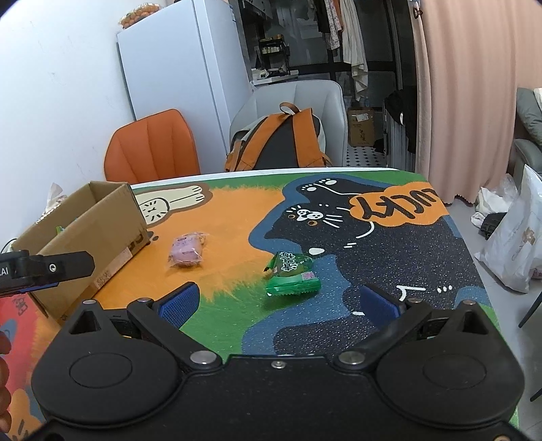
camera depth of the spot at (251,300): 24.0 centimeters.
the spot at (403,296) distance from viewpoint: 21.0 centimeters.
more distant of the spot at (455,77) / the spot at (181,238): The spot at (455,77).
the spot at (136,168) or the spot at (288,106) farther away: The spot at (136,168).
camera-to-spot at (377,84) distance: 262.5 centimeters.
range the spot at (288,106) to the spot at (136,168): 79.1 centimeters.
